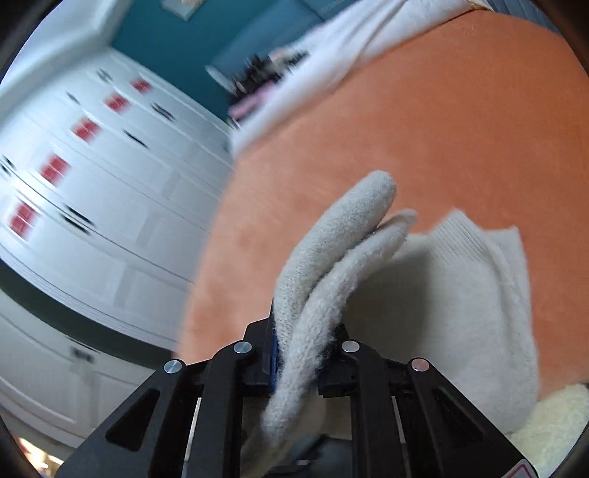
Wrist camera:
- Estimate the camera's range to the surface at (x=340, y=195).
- roughly 0.44 m
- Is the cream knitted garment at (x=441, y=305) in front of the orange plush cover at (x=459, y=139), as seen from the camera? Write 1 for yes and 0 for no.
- 1
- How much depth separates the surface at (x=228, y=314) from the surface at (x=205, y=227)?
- roughly 1.03 m
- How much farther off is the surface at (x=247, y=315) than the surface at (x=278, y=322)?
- roughly 0.37 m
